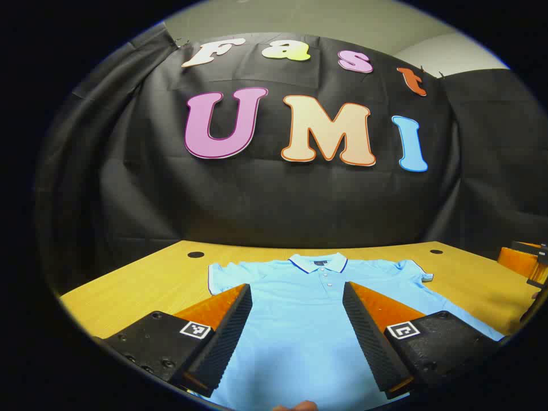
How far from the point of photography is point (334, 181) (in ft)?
1.938

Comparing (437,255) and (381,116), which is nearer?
(437,255)

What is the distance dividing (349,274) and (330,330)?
22.7 centimetres

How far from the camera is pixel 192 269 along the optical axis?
16.65 inches

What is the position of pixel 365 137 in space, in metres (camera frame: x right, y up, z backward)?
(0.325, 0.288, -0.564)

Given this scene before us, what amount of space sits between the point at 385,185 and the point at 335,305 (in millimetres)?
518

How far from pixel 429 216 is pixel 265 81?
94.5 centimetres

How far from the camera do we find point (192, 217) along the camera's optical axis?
64.7 cm

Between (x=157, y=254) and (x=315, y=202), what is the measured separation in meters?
0.579

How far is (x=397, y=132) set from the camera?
1.811 feet

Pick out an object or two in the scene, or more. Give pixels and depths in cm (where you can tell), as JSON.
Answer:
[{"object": "light blue polo shirt", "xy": [300, 337], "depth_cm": 19.0}, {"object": "wooden table", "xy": [151, 279]}]

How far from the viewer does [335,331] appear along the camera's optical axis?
19.4 centimetres

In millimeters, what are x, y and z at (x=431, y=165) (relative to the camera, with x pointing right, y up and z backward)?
(649, 202, -538)

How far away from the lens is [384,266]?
408 mm

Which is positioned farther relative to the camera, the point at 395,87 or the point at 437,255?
the point at 395,87

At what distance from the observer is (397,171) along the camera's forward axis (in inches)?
22.20

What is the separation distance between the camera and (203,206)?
633 mm

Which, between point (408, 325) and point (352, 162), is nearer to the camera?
point (408, 325)
